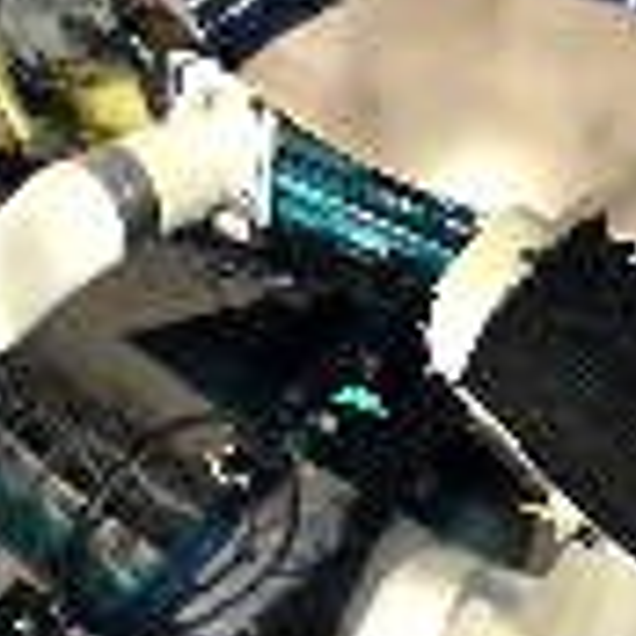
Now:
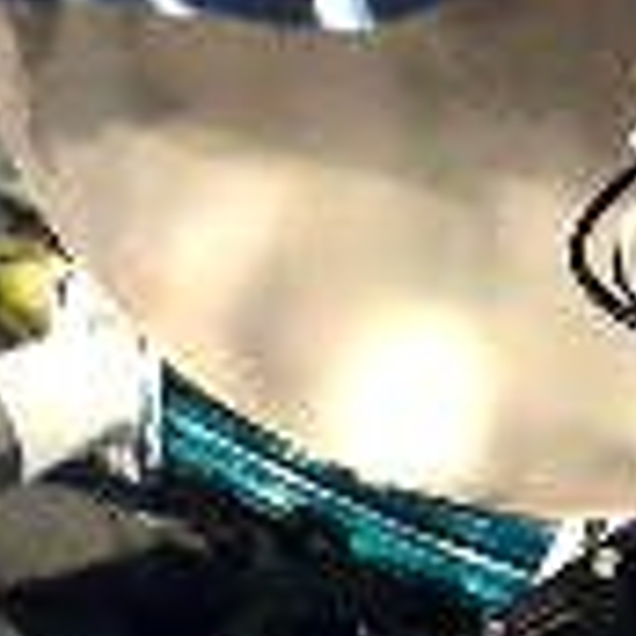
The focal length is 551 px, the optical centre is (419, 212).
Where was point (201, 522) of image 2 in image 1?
[302, 278]
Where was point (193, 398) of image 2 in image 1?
[301, 162]
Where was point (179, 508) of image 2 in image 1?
[285, 263]
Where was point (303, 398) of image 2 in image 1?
[415, 145]
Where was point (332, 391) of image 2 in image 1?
[440, 141]
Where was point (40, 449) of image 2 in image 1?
[173, 208]
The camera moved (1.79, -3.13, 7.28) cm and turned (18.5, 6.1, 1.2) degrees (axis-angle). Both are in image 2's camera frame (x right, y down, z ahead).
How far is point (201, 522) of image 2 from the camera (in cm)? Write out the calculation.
In image 1: (302, 278)
Lens distortion: too large to triangulate
Depth ≈ 43.0 cm
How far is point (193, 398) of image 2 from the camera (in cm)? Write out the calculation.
In image 1: (301, 162)
Lens distortion: too large to triangulate
Depth ≈ 41.5 cm
